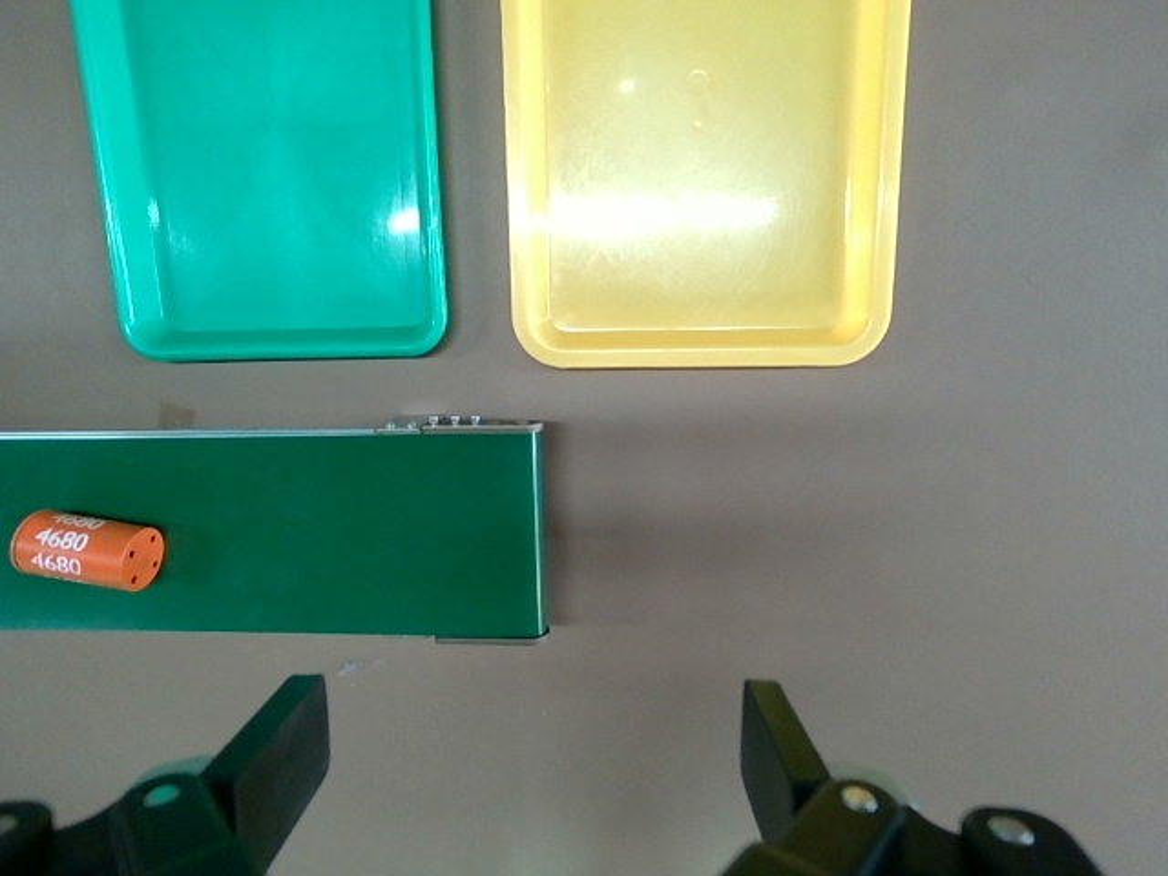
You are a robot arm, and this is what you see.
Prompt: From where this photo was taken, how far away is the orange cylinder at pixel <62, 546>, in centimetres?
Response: 48.7 cm

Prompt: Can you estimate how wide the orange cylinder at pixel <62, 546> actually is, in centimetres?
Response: 4.5 cm

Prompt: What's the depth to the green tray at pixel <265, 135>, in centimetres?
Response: 51.6 cm

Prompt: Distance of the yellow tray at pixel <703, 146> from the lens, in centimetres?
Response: 49.6 cm

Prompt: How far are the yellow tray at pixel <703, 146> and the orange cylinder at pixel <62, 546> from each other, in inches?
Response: 20.8 in

